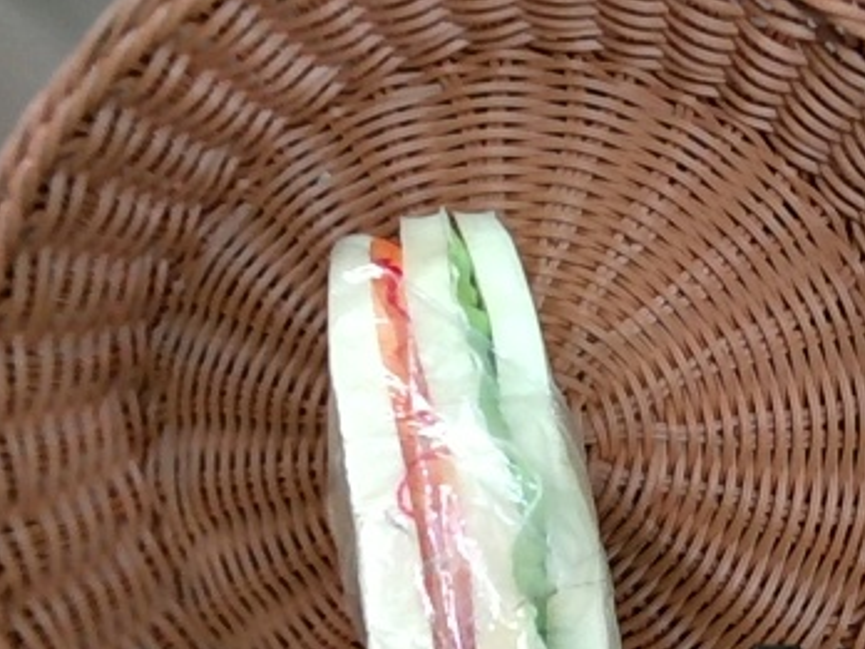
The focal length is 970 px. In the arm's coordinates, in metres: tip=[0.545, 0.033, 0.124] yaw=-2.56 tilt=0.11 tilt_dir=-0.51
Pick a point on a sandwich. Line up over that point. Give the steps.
Sandwich: pixel (480, 568)
Spot straight below the gripper: (481, 561)
Error right in the picture ~ 0.000 m
Error up in the picture ~ -0.001 m
Picture right, in the arm's axes = (cos(yaw), sin(yaw)) = (cos(-2.56), sin(-2.56)) = (-0.836, -0.549)
Picture up, in the arm's axes = (-sin(yaw), cos(yaw)) = (0.549, -0.836)
Move = error right * picture right + error up * picture up = 0.000 * (-0.836, -0.549) + (-0.001) * (0.549, -0.836) = (-0.001, 0.001) m
Target = tip + move = (0.545, 0.033) + (-0.001, 0.001) = (0.544, 0.034) m
Length of the move = sqrt((-0.001)**2 + 0.001**2) = 0.001 m
Lined up before the move (within 0.02 m)? 0.001 < 0.02, so yes
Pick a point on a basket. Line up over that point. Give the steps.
Basket: pixel (828, 331)
Spot straight below the gripper: (481, 561)
Error right in the picture ~ 0.090 m
Error up in the picture ~ 0.037 m
Picture right, in the arm's axes = (cos(yaw), sin(yaw)) = (cos(-2.56), sin(-2.56)) = (-0.836, -0.549)
Picture up, in the arm's axes = (-sin(yaw), cos(yaw)) = (0.549, -0.836)
Move = error right * picture right + error up * picture up = 0.090 * (-0.836, -0.549) + 0.037 * (0.549, -0.836) = (-0.055, -0.080) m
Target = tip + move = (0.545, 0.033) + (-0.055, -0.080) = (0.490, -0.047) m
Length of the move = sqrt((-0.055)**2 + (-0.080)**2) = 0.097 m
Lined up before the move (within 0.02 m)? 0.097 >= 0.02, so no
